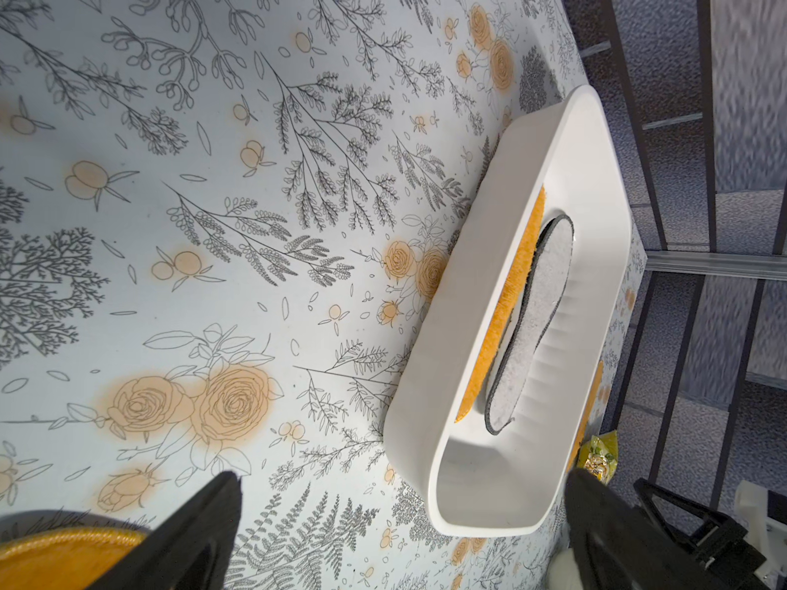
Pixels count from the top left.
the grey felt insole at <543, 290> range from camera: 38.3 cm
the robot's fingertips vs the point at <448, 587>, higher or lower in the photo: higher
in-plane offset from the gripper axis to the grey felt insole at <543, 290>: right 16.7 cm, down 8.0 cm
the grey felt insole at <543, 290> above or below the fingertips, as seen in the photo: above
